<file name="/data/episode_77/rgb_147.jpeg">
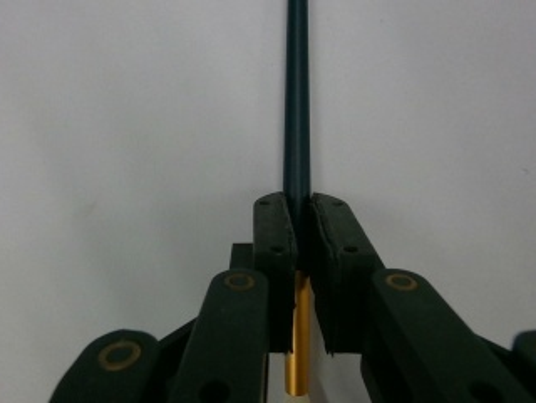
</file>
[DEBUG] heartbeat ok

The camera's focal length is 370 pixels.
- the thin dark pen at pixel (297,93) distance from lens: 109 millimeters
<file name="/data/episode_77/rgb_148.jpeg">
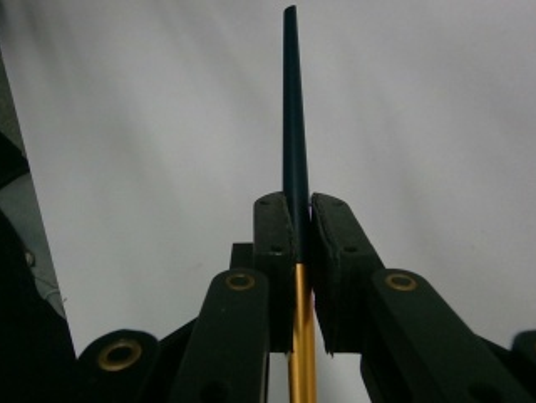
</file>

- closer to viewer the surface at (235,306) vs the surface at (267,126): the surface at (235,306)
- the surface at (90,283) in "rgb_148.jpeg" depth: 187 millimeters
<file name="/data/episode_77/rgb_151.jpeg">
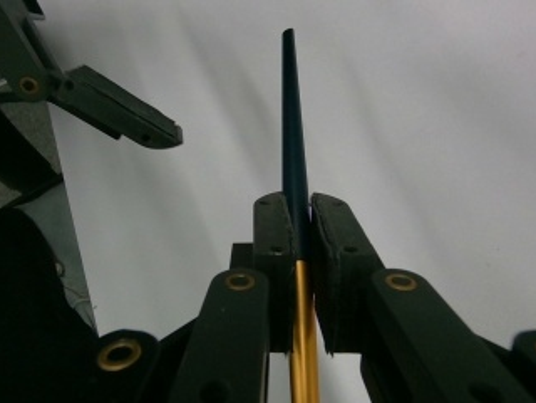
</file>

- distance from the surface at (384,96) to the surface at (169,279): 161 millimeters
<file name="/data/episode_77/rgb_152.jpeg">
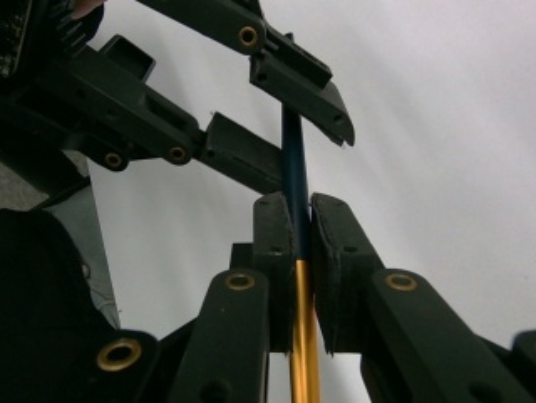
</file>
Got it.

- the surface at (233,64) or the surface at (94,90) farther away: the surface at (233,64)
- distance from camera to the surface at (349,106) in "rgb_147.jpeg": 110 millimeters
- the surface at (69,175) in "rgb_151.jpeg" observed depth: 230 millimeters
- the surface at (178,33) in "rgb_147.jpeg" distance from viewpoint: 112 millimeters
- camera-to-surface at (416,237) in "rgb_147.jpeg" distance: 109 millimeters
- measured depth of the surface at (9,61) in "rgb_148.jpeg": 241 millimeters
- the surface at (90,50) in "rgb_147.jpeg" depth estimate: 112 millimeters
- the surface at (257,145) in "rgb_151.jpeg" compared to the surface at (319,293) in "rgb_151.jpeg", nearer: the surface at (319,293) in "rgb_151.jpeg"
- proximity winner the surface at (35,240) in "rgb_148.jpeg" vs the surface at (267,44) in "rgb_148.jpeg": the surface at (267,44) in "rgb_148.jpeg"
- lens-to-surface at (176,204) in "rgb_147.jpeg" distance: 111 millimeters
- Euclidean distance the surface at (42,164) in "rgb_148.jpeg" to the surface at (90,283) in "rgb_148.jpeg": 81 millimeters
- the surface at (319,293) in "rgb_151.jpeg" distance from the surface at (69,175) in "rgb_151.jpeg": 205 millimeters
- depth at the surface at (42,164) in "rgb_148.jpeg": 213 millimeters
